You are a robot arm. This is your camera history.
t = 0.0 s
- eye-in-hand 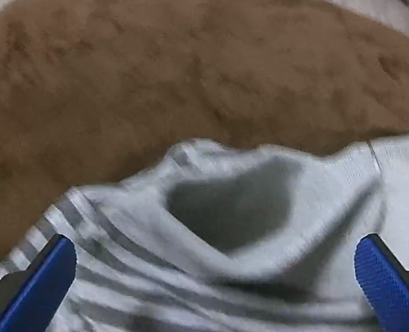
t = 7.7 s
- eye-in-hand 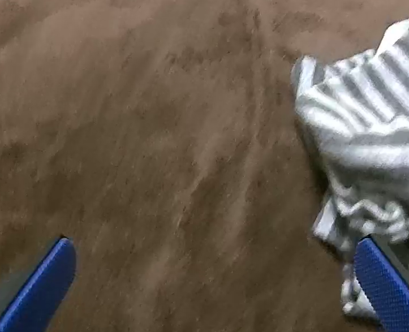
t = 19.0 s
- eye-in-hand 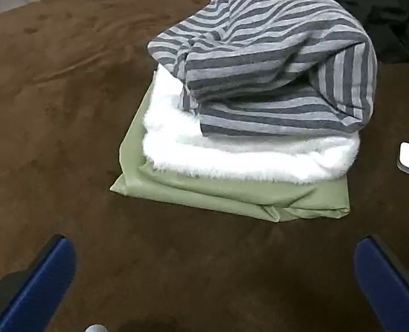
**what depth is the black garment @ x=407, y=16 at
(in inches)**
About 23.5 inches

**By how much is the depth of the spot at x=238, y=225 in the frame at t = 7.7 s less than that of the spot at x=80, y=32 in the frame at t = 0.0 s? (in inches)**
4.4 inches

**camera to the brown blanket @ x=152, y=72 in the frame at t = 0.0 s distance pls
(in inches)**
About 11.4 inches

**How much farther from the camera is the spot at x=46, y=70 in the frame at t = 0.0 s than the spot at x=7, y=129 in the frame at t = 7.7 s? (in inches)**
3.8 inches

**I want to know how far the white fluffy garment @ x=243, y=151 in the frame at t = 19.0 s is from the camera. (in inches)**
About 14.4 inches

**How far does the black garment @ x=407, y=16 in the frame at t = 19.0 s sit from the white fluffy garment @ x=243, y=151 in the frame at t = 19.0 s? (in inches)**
About 21.4 inches

